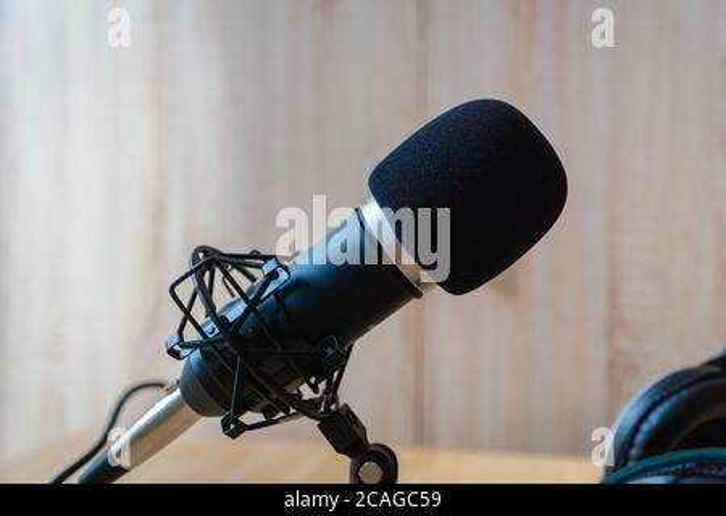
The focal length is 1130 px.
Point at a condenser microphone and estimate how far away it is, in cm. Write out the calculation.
Location: (357, 294)
Edges: (81, 478), (546, 139)
Size in the image = sqrt((546 - 81)**2 + (478 - 139)**2) = 575 px
Real size ~ 23.2 cm
Distance from the camera = focal length * real size / size in the image = 1130 * 23.2 / 575 = 45.6 cm
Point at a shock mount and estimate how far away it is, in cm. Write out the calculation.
Location: (247, 358)
Edges: (189, 260), (384, 482)
Size in the image = sqrt((384 - 189)**2 + (482 - 260)**2) = 295 px
Real size ~ 12.3 cm
Distance from the camera = focal length * real size / size in the image = 1130 * 12.3 / 295 = 47.1 cm
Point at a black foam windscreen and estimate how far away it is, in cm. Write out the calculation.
Location: (478, 186)
Edges: (412, 136), (542, 234)
Size in the image = sqrt((542 - 412)**2 + (234 - 136)**2) = 163 px
Real size ~ 6.5 cm
Distance from the camera = focal length * real size / size in the image = 1130 * 6.5 / 163 = 45.1 cm
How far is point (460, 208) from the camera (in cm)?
44.3
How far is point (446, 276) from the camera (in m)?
0.450
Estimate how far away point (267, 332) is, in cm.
45.8
